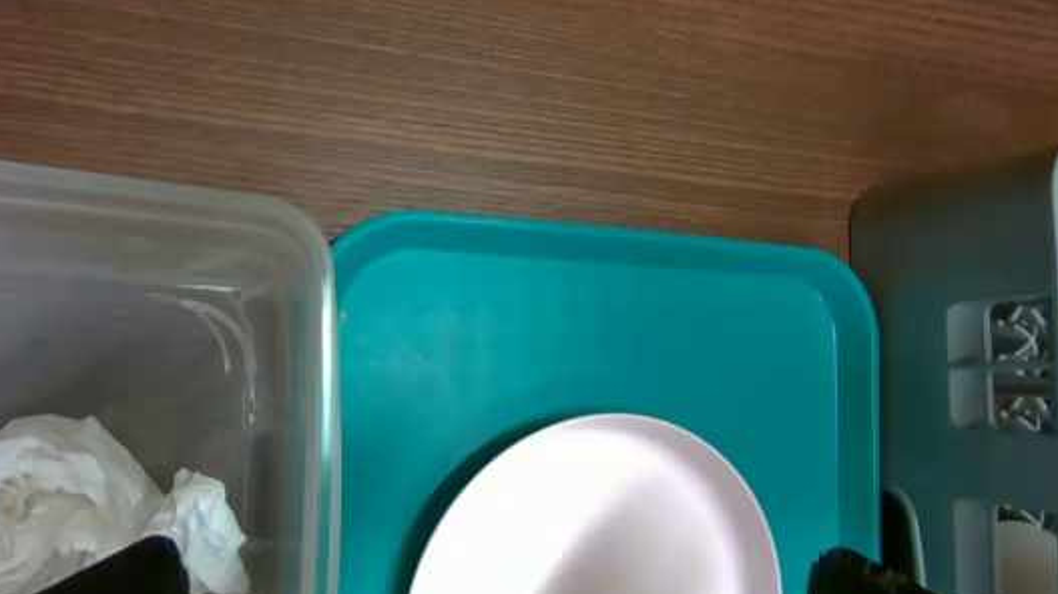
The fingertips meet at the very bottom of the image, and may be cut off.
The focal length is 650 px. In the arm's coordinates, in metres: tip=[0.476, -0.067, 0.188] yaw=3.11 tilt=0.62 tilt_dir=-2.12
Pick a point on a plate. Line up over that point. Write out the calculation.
Plate: at (593, 592)
Spot straight below the gripper: (343, 454)
Error right in the image ≈ 0.116 m
Error up in the image ≈ -0.066 m
Image right, in the arm's axes = (cos(yaw), sin(yaw)) = (cos(3.11), sin(3.11)) = (-1.000, 0.032)
Image up, in the arm's axes = (-sin(yaw), cos(yaw)) = (-0.032, -1.000)
Move = error right × image right + error up × image up = 0.116 × (-1.000, 0.032) + (-0.066) × (-0.032, -1.000) = (-0.114, 0.070) m
New position = tip + move = (0.476, -0.067) + (-0.114, 0.070) = (0.362, 0.003) m
Length of the move = √((-0.114)² + 0.070²) = 0.134 m
Lined up to begin with (within 0.02 m)? 0.134 ≥ 0.02, so no
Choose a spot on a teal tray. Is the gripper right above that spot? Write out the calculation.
Teal tray: at (526, 324)
Spot straight below the gripper: (343, 454)
Error right in the image ≈ 0.082 m
Error up in the image ≈ 0.059 m
Image right, in the arm's axes = (cos(yaw), sin(yaw)) = (cos(3.11), sin(3.11)) = (-1.000, 0.032)
Image up, in the arm's axes = (-sin(yaw), cos(yaw)) = (-0.032, -1.000)
Move = error right × image right + error up × image up = 0.082 × (-1.000, 0.032) + 0.059 × (-0.032, -1.000) = (-0.084, -0.056) m
New position = tip + move = (0.476, -0.067) + (-0.084, -0.056) = (0.392, -0.123) m
Length of the move = √((-0.084)² + (-0.056)²) = 0.101 m
Lined up (within 0.02 m)? 0.101 ≥ 0.02, so no
